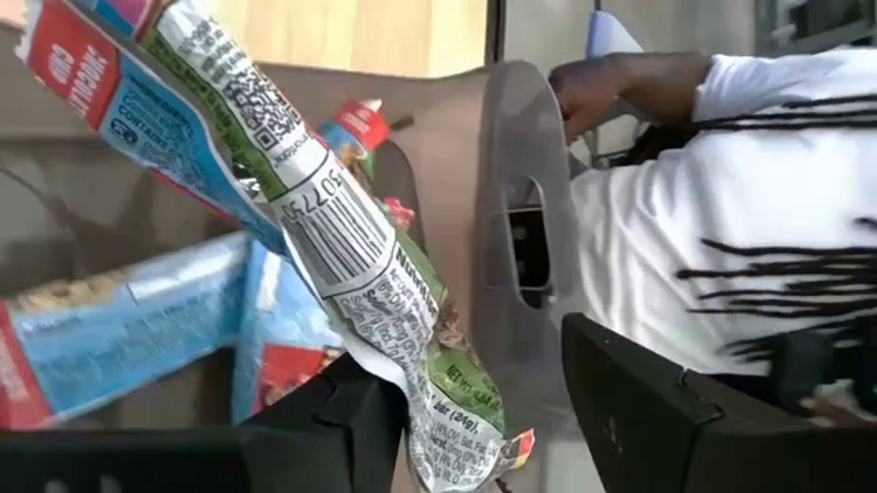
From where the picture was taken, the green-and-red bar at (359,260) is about 67 millimeters away.
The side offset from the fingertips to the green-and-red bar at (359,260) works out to 22 millimeters to the left.
